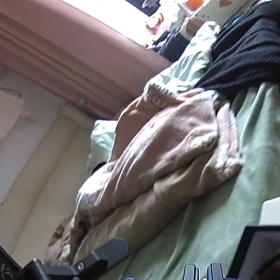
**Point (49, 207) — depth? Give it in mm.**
1987

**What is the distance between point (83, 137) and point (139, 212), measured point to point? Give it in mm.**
1966

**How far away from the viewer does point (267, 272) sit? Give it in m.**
0.206

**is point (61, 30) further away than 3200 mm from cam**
No.

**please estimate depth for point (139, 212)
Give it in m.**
0.528

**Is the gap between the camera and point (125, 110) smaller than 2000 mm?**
Yes.

